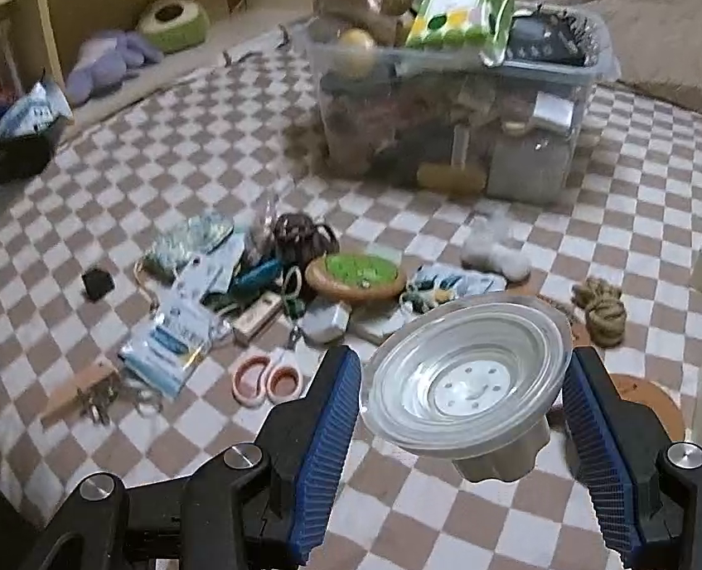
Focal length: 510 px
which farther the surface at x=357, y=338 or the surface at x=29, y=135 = surface at x=357, y=338
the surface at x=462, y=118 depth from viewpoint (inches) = 22.5
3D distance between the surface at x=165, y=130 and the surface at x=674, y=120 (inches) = 35.2
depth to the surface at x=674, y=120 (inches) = 29.7
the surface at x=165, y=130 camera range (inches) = 31.0
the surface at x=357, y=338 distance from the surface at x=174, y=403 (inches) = 7.1
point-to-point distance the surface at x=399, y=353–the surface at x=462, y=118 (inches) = 19.5
